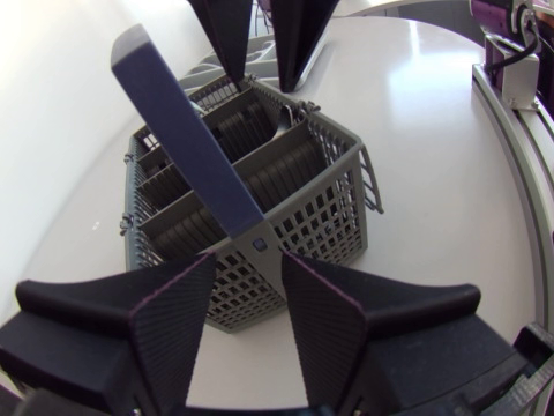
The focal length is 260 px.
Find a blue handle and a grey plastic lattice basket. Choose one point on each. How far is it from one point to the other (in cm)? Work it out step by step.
Blue handle: at (147, 80), depth ≈ 7.4 cm
Grey plastic lattice basket: at (302, 169), depth ≈ 18.1 cm
Difference across the image ≈ 7.4 cm
Depth difference = 18.1 − 7.4 = 10.7 cm
Distance = √(difference across the image² + depth difference²) = √(7.4² + 10.7²) = 13.0 cm
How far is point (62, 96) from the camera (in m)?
0.578
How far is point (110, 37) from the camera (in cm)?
68.2
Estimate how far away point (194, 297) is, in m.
0.081
